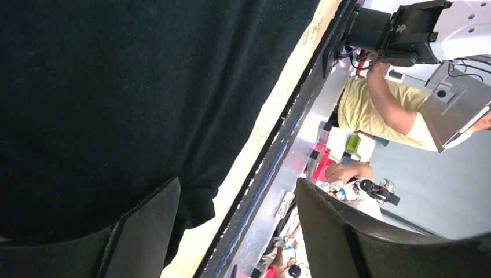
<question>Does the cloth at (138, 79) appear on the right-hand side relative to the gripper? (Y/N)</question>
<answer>N</answer>
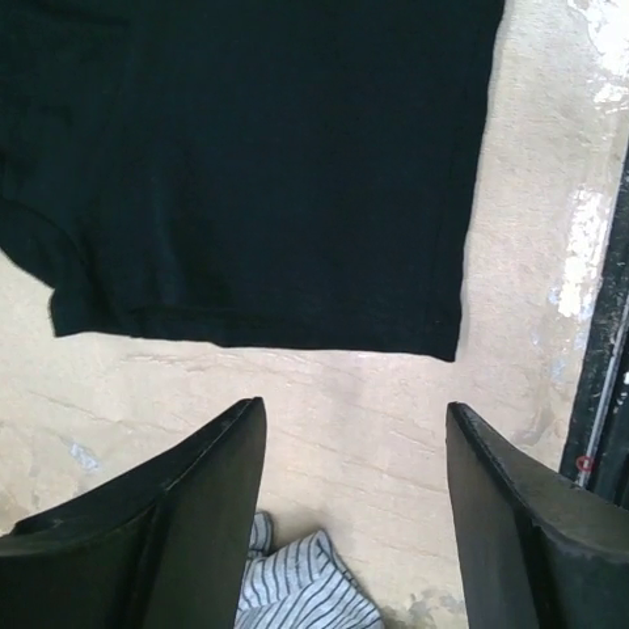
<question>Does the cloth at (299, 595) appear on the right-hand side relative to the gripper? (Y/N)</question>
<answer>N</answer>
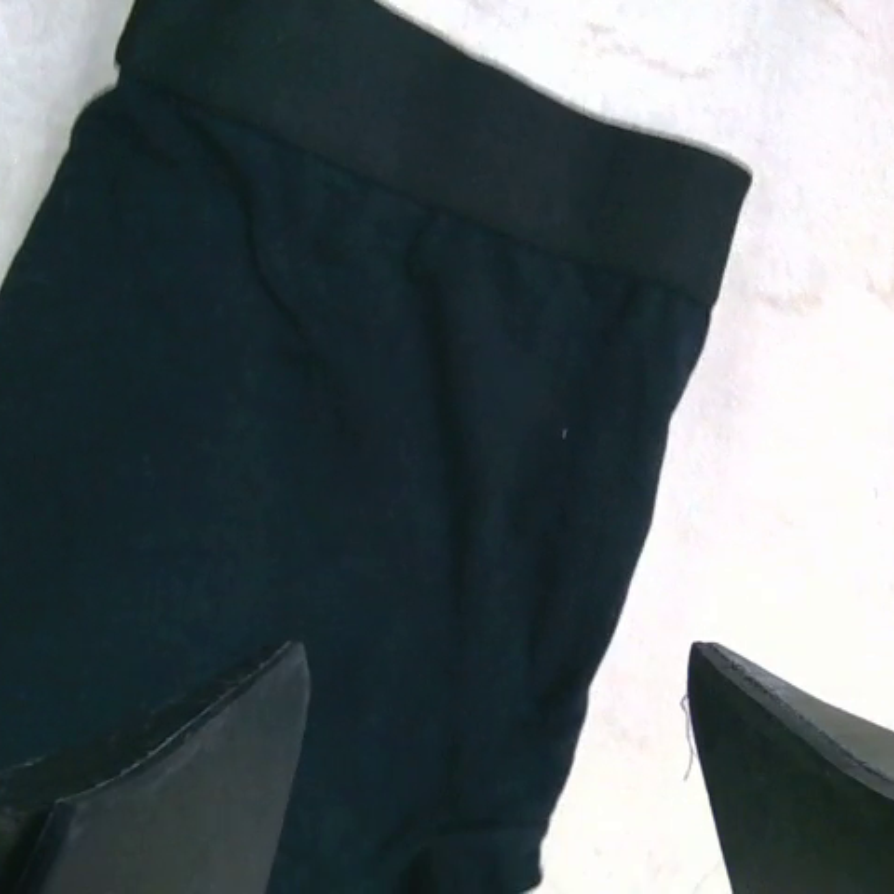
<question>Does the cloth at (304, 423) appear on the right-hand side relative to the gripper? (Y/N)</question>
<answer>N</answer>
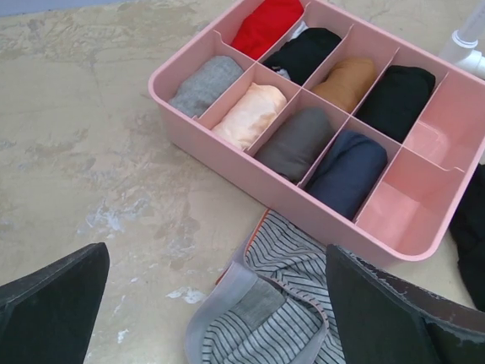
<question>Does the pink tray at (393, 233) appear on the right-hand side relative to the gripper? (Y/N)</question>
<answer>Y</answer>
